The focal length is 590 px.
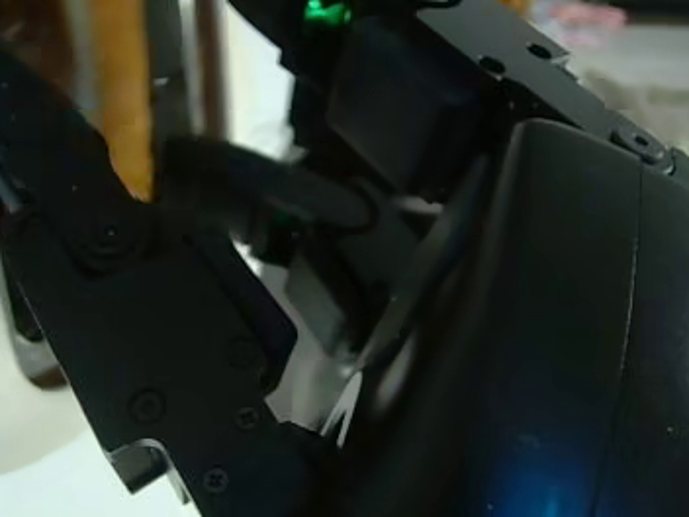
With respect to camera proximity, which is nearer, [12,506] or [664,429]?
[664,429]

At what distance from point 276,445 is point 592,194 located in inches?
1.89

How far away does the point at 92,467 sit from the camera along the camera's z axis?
0.402 m

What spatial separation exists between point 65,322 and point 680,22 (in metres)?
4.644

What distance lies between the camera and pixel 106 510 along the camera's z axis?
0.424 metres

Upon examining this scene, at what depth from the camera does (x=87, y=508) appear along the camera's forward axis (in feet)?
1.318

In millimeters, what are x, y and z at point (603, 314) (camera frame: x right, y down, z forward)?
(27, 6, 62)

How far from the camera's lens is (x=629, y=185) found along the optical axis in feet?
0.242

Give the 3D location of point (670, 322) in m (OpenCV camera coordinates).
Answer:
(0.035, 0.007, 0.064)

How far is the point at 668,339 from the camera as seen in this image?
0.062m

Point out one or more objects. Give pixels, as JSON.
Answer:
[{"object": "toast", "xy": [100, 12]}]

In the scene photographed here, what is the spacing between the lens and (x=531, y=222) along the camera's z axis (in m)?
0.067

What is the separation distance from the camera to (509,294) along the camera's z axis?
2.44 inches

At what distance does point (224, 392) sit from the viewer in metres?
0.072

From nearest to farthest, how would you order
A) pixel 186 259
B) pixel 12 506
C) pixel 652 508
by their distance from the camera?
pixel 652 508
pixel 186 259
pixel 12 506

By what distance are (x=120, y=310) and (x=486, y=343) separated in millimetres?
46
